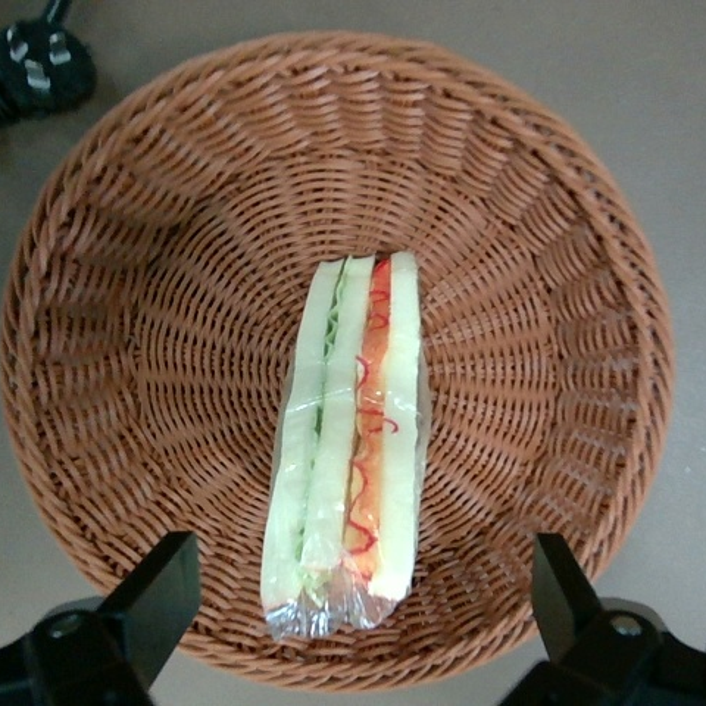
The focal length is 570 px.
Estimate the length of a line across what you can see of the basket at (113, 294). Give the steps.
Physical size ≈ 28.7 cm
Edges: (65, 161), (609, 559)
Apparent size = √((609 − 65)² + (559 − 161)²) = 674 px
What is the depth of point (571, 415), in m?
0.281
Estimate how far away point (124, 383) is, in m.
0.288
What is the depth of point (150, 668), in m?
0.120
